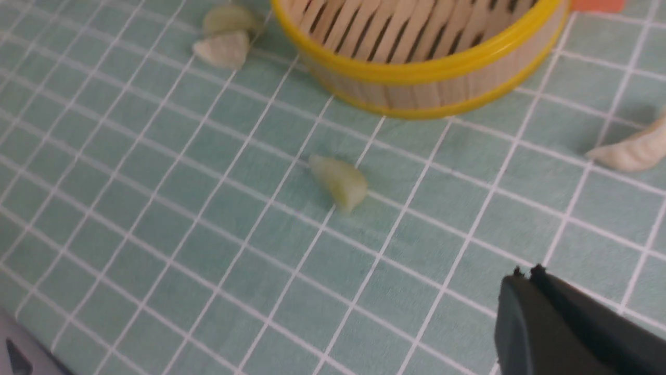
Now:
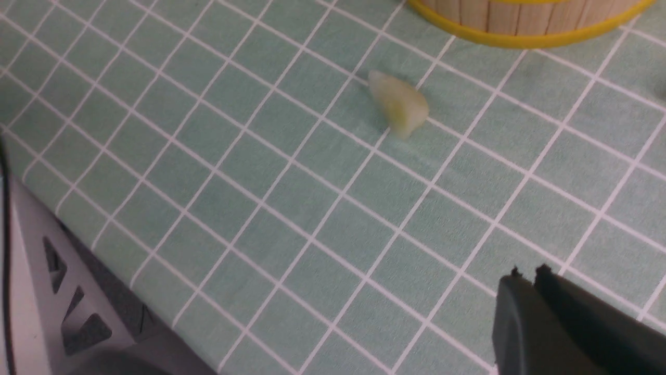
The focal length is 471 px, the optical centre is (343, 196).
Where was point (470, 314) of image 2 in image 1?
out of view
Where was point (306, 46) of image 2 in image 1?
[251, 136]
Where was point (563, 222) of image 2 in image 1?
hidden
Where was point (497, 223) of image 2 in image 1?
[445, 288]
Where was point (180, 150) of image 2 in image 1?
[136, 245]
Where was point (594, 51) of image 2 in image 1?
[513, 118]
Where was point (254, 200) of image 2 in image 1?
[210, 288]
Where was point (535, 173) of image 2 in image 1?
[474, 235]
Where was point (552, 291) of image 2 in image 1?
on the gripper
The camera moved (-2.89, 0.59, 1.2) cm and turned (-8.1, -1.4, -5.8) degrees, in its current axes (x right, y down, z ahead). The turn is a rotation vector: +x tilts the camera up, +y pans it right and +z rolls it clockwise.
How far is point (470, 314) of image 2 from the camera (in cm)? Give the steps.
Same point in image 1: out of view, so can't triangulate
Depth by eye ≈ 29.7 cm
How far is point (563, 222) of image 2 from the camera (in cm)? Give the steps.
Same point in image 1: hidden, so can't triangulate
Depth by eye ≈ 29.5 cm
